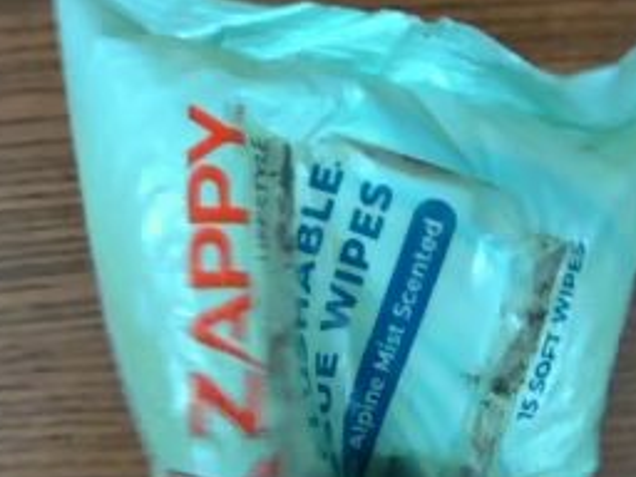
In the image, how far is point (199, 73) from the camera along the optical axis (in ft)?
0.285

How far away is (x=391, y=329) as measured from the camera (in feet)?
0.285

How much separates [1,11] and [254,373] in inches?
3.06

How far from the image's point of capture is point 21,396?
0.117 metres

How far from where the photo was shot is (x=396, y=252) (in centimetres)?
8.7

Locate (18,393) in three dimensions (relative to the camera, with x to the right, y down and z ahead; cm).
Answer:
(-4.4, 2.3, 11.7)

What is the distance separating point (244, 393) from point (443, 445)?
2.7cm

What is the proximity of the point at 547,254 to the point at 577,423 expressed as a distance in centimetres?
2.1

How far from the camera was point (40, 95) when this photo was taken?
0.120 metres

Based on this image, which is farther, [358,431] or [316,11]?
[316,11]

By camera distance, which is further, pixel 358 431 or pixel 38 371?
pixel 38 371

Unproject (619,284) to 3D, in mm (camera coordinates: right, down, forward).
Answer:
(37, 6, 101)

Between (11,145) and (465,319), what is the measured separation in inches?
2.85

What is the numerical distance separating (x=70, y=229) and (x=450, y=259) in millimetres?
60

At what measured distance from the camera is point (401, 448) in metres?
0.087

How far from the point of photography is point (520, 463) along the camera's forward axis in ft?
0.314

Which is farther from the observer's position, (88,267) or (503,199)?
(88,267)

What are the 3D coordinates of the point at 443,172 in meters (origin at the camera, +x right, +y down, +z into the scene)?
(0.014, -0.008, 0.092)

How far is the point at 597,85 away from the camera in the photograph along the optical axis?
11.5 cm

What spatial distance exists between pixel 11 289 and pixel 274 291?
57 mm

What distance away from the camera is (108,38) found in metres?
0.089
